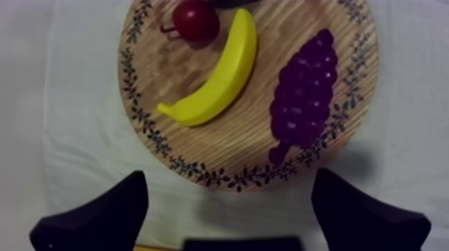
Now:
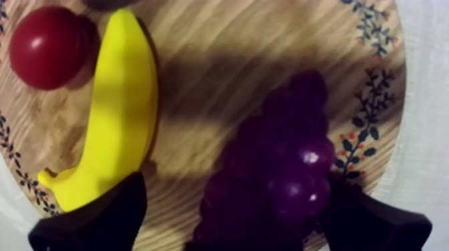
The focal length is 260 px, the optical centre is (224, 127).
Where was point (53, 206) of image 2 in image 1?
[157, 132]
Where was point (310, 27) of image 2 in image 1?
[325, 15]
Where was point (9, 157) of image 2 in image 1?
[129, 98]
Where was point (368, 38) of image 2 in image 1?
[353, 18]
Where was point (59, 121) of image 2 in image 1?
[183, 69]
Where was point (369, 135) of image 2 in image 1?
[361, 65]
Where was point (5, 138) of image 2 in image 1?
[129, 84]
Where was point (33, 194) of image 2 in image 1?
[141, 125]
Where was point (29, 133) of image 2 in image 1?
[153, 79]
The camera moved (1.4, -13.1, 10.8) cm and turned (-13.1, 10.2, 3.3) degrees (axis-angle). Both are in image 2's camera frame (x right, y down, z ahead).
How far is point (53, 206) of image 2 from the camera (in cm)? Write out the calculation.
Match in image 1: (157, 132)
Lens distortion: too large to triangulate
Depth by eye ~ 19.0 cm
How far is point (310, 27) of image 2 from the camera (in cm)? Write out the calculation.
Match in image 1: (325, 15)
Lens distortion: too large to triangulate
Depth by eye ~ 12.2 cm
